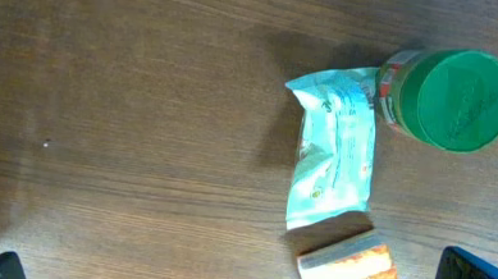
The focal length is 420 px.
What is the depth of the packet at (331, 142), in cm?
32.5
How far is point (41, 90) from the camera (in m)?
0.334
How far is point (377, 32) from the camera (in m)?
0.338
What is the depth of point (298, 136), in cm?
35.1
